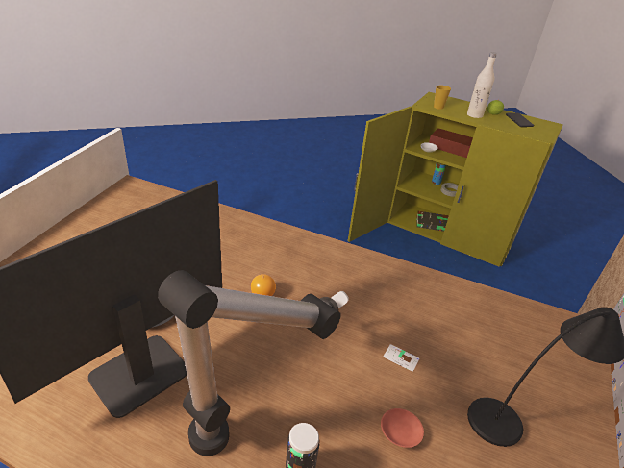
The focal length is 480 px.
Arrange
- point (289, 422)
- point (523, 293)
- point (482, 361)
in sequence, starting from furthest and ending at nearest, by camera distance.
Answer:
point (523, 293)
point (482, 361)
point (289, 422)

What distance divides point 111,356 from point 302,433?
0.59 m

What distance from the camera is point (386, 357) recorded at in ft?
4.46

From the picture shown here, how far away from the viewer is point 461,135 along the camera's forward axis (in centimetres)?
268.1

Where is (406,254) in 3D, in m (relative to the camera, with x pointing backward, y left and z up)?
(-2.735, -0.514, -0.112)

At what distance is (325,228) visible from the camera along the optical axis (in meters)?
2.87

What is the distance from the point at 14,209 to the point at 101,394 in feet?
2.45

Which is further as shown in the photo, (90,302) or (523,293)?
(523,293)

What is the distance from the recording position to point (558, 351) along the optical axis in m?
1.44

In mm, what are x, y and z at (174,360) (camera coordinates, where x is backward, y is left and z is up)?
(-1266, 367, -339)

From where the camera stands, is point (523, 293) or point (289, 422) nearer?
point (289, 422)

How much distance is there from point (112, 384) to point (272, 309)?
21.57 inches

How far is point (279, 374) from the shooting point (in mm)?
1279

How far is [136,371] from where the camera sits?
1.17m

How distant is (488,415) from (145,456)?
819mm

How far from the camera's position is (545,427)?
1.24m

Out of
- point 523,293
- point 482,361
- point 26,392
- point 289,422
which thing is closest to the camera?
point 26,392

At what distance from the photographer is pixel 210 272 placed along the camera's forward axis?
1239mm

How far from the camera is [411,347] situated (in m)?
1.40

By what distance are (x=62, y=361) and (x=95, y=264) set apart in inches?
9.68

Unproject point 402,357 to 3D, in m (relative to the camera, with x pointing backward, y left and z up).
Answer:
(-1.364, -0.246, -0.339)

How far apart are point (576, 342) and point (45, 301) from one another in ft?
3.80

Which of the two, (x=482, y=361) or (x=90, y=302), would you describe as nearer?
(x=90, y=302)
